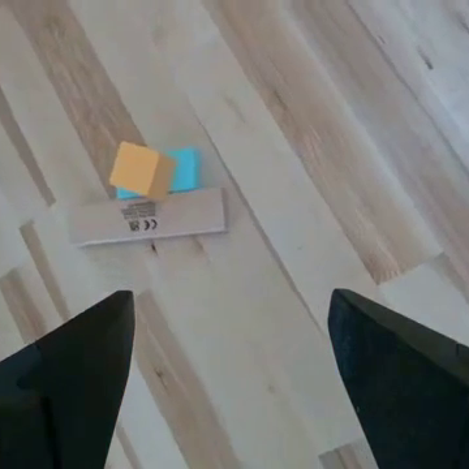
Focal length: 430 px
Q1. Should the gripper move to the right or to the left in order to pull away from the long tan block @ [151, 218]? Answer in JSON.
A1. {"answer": "right"}

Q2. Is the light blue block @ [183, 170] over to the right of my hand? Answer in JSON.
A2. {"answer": false}

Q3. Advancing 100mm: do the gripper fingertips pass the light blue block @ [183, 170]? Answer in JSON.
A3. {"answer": false}

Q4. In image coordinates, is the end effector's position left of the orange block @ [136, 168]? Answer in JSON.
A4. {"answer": false}

